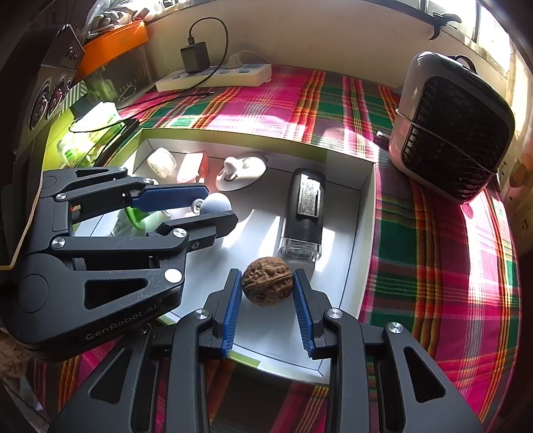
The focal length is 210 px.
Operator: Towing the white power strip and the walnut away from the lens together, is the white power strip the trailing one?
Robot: No
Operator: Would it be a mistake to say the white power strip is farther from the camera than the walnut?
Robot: No
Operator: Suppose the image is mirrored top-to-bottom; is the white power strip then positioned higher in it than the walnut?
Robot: No
